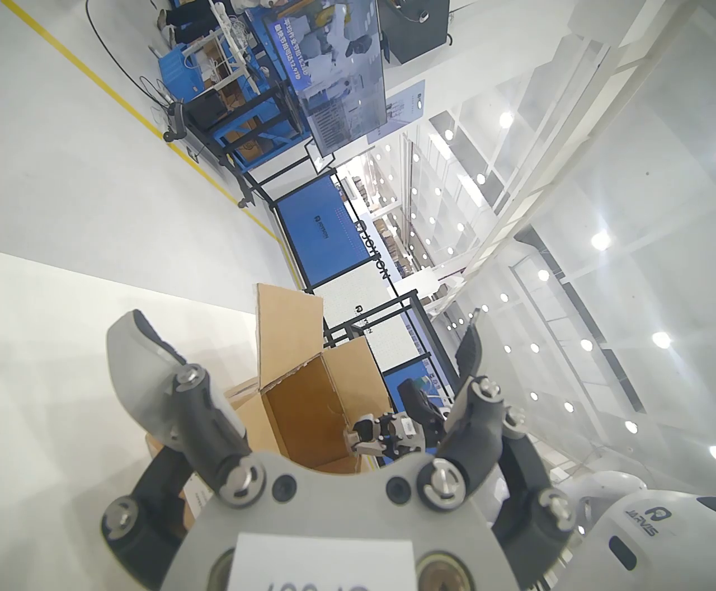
Determine whether point [628, 298] or the box at [337, 381] is closer to the camera.
A) point [628, 298]
B) the box at [337, 381]
-> B)
how far away is point [532, 62] from the camera in this shot
A) 3 ft
B) 10 ft
C) 6 ft
-> B)
For this image, determine the depth of point [453, 83].
A) 6 ft
B) 10 ft
-> B)
So is point [97, 540] further from the camera than 2 ft, would you say?
A) No
B) Yes
-> A)
which of point [95, 111] and point [152, 88] does the camera see from farther away
A) point [152, 88]
B) point [95, 111]
-> A)
How far is point [341, 47] from where the picture was taken?
A) 13 ft
B) 6 ft
C) 3 ft
D) 1 ft
-> B)
